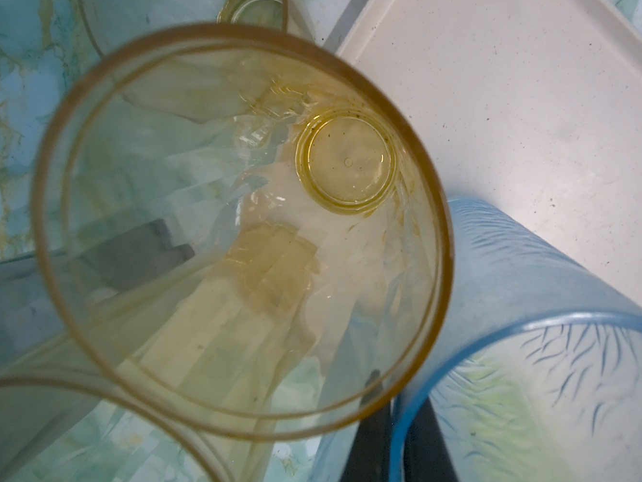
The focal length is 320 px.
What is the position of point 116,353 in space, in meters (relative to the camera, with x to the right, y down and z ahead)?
(-0.044, 0.023, 0.089)

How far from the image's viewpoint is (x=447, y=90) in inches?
6.62

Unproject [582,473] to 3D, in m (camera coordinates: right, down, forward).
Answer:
(0.085, 0.071, 0.097)

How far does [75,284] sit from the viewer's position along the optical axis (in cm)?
8.4

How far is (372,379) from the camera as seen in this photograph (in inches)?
3.20

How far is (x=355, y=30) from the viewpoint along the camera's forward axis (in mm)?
163

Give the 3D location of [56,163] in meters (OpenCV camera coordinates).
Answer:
(-0.048, -0.014, 0.073)

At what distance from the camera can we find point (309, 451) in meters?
0.28

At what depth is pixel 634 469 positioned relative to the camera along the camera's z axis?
0.277ft

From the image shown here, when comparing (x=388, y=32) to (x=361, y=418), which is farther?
(x=388, y=32)

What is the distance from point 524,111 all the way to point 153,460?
0.37 m

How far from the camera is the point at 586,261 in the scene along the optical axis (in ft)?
0.59

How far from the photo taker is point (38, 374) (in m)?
0.09

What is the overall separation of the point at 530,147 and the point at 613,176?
0.178ft

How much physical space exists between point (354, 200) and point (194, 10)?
0.14 meters

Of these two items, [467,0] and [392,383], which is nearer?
[392,383]

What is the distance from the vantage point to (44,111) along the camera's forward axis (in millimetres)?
238

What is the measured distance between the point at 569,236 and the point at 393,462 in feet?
0.59

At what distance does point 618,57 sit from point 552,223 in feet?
0.31

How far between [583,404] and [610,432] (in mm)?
11

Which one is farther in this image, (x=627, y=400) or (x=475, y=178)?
(x=475, y=178)
